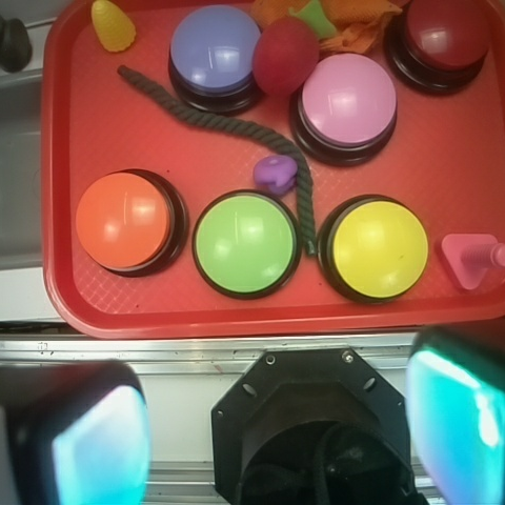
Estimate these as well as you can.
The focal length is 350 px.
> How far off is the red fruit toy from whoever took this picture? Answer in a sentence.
The camera depth at the red fruit toy is 0.23 metres.
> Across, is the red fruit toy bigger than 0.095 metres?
nope
